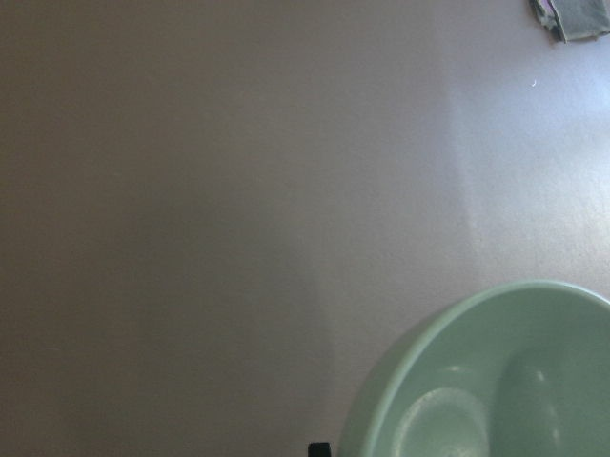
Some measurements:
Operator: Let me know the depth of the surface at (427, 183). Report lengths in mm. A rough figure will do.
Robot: 328 mm.
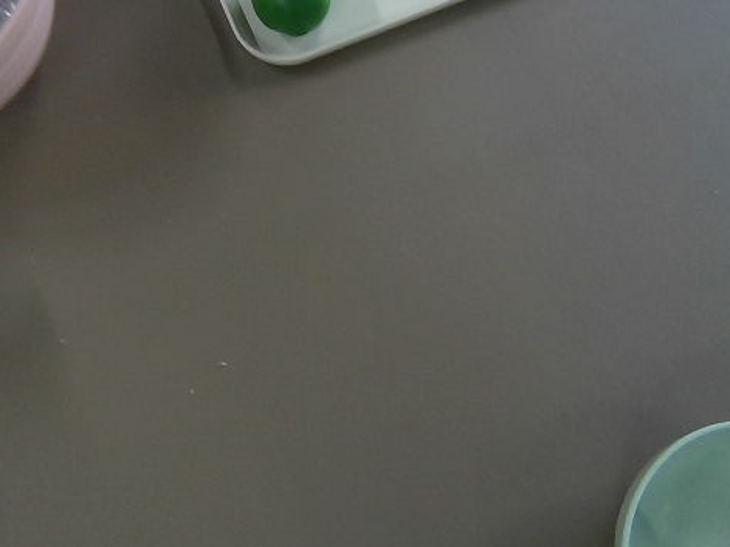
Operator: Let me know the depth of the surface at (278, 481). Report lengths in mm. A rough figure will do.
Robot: 397 mm.
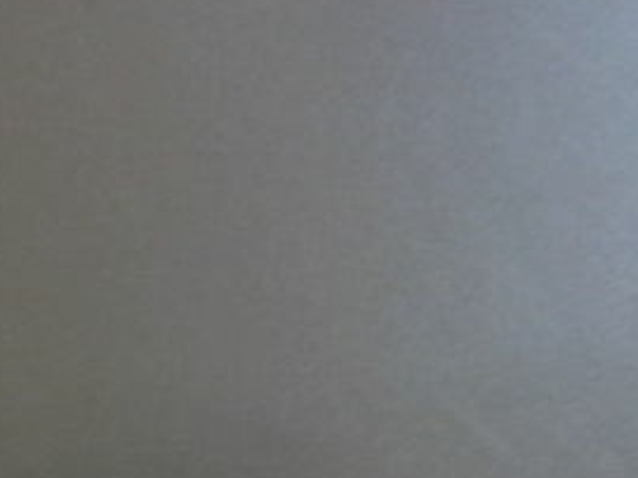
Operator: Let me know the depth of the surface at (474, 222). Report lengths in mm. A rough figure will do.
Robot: 240 mm.
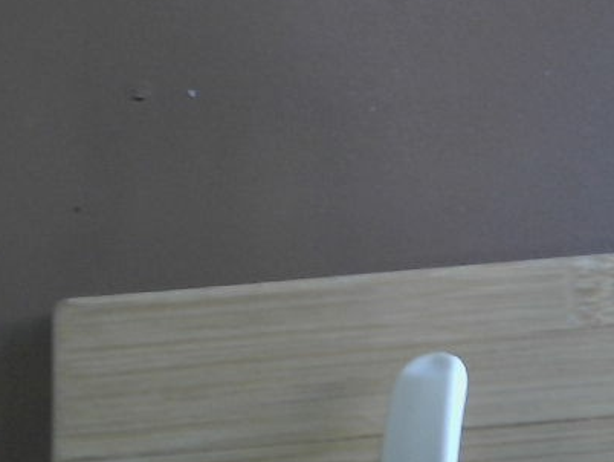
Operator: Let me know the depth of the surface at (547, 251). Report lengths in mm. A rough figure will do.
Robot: 204 mm.
